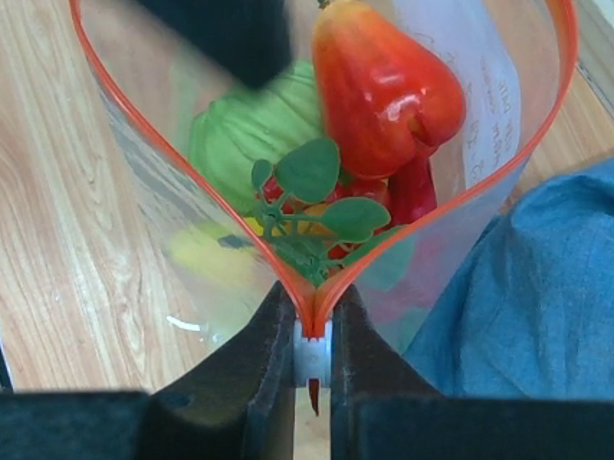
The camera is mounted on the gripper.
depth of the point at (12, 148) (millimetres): 383
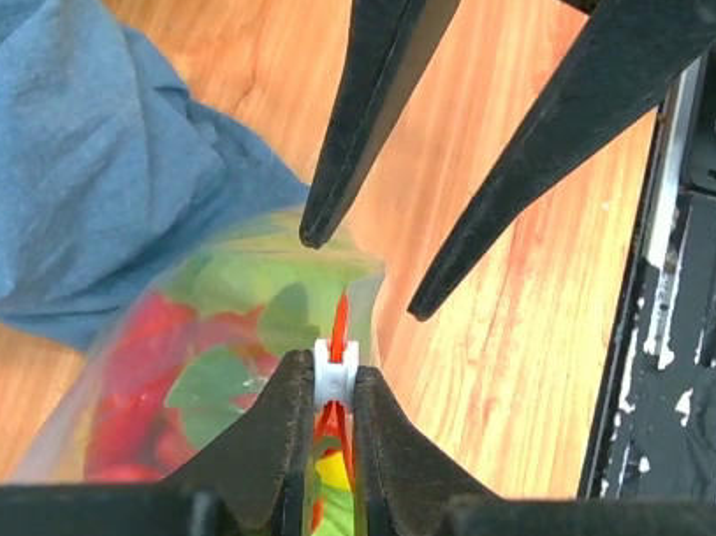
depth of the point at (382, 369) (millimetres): 391
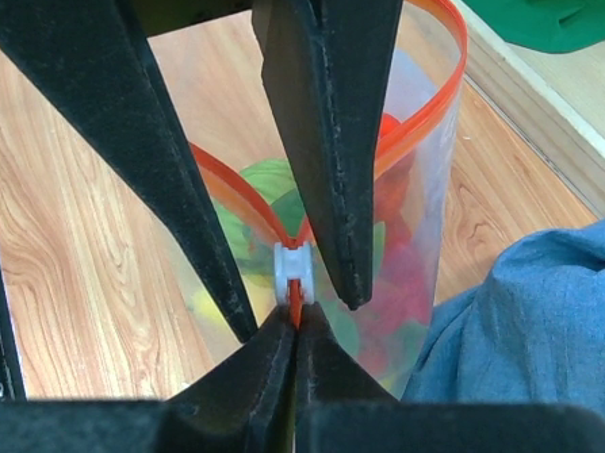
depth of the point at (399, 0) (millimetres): 86
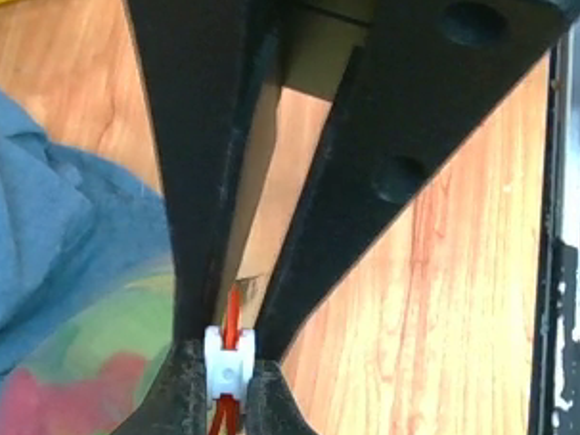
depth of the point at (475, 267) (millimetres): 415
